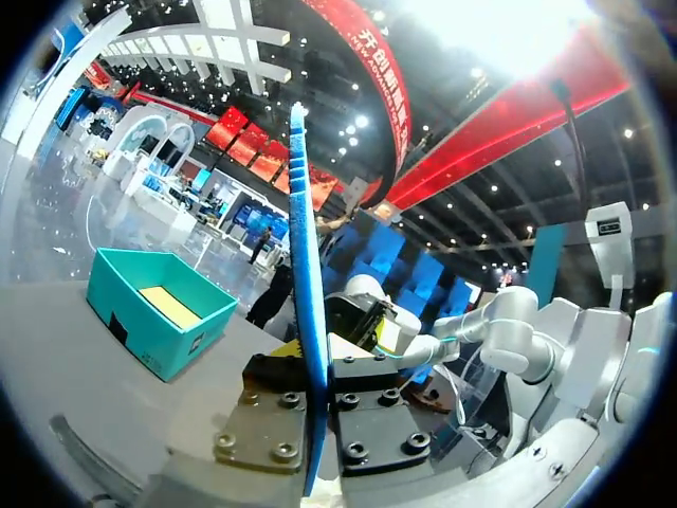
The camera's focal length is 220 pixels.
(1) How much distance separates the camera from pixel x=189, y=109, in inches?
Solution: 229.9 inches
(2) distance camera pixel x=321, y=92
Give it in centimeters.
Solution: 461.4 centimeters
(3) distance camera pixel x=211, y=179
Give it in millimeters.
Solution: 6617 millimeters
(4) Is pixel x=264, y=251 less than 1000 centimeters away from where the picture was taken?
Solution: yes
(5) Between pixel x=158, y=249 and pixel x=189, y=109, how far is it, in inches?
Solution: 253.1 inches
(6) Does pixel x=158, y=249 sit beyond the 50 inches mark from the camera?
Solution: yes
